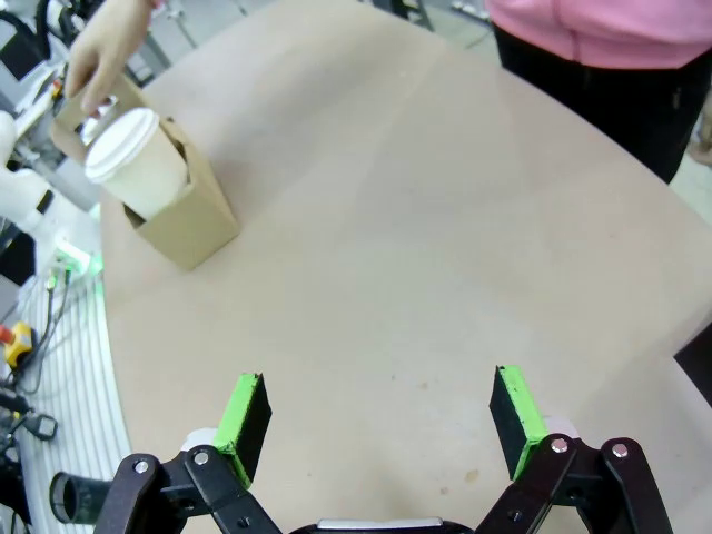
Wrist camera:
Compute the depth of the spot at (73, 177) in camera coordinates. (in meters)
1.931 meters.

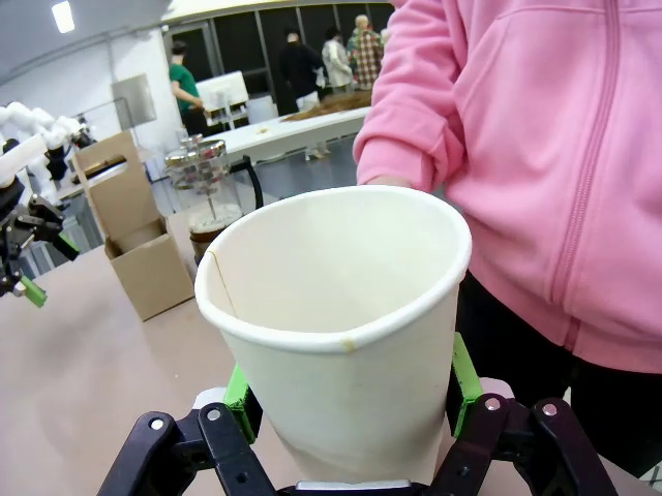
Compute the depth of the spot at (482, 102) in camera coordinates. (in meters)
0.280 meters.

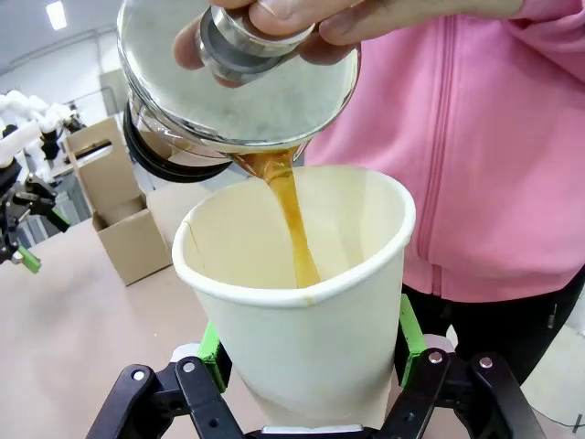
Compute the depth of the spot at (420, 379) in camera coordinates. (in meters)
0.085 meters.

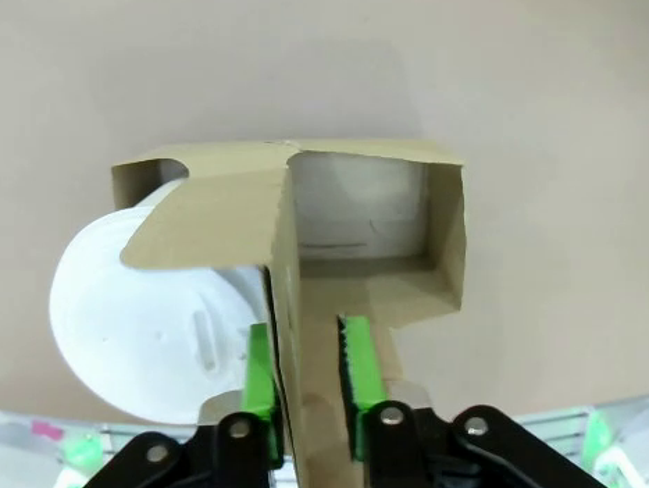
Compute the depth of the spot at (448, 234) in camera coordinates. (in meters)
0.313 meters.

